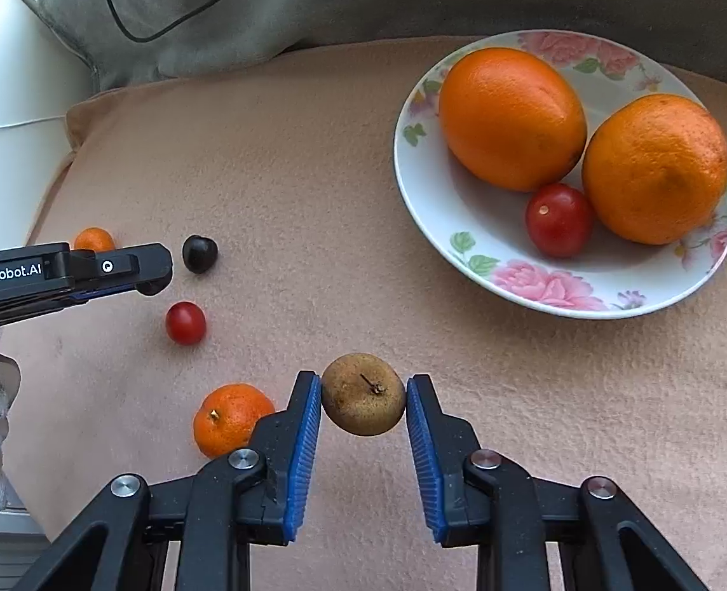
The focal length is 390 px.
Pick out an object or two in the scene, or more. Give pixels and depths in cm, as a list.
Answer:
- blanket (547, 392): 14.9 cm
- plate (420, 182): 17.5 cm
- brown fruit (363, 403): 11.4 cm

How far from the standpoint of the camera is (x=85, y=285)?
0.140m

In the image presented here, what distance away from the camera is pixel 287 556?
0.153 m

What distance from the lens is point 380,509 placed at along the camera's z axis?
15.1 cm

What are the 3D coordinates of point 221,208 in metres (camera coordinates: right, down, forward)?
(-0.096, -0.058, 0.247)

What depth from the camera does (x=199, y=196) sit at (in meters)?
0.259

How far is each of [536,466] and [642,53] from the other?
0.253 metres

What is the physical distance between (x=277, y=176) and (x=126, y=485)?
0.211 metres

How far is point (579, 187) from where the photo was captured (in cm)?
16.0

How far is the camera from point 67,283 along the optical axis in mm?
120

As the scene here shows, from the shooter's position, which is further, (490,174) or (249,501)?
(490,174)

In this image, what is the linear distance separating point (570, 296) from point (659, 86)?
148mm

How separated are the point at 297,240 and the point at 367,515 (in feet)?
0.486

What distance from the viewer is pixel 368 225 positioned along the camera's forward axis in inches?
8.14

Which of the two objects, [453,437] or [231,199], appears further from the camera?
[231,199]

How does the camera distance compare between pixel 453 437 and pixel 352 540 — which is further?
pixel 352 540

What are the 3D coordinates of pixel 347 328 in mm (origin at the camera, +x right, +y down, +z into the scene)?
(-7, 16, 189)

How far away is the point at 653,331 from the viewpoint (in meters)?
0.139
